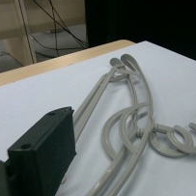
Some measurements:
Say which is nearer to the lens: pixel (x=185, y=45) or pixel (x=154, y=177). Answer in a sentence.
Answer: Depth-wise, of pixel (x=185, y=45) and pixel (x=154, y=177), the nearer is pixel (x=154, y=177).
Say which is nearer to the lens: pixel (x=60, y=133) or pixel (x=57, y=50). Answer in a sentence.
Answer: Depth-wise, of pixel (x=60, y=133) and pixel (x=57, y=50), the nearer is pixel (x=60, y=133).
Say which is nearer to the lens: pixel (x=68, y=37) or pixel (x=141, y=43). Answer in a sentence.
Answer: Depth-wise, of pixel (x=68, y=37) and pixel (x=141, y=43), the nearer is pixel (x=141, y=43).
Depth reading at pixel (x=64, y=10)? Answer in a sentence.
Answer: Pixel (x=64, y=10) is at a depth of 170.9 cm.
